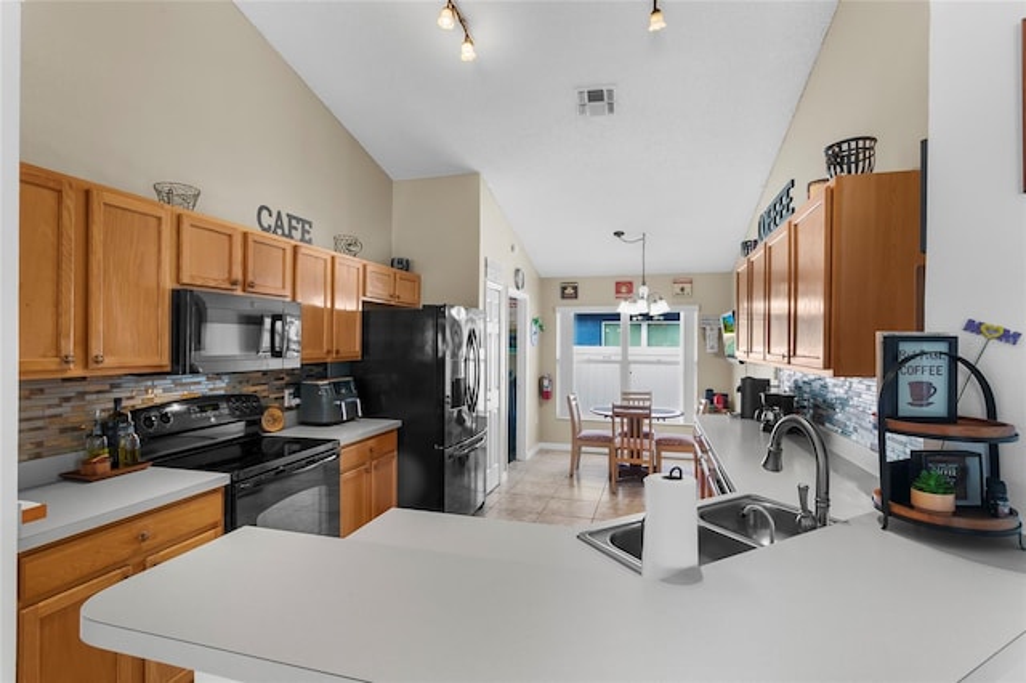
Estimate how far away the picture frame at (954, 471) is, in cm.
127.2
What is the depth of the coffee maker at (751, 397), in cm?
412.9
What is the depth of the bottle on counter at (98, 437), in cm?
214.6
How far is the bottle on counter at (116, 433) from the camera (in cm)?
225.4
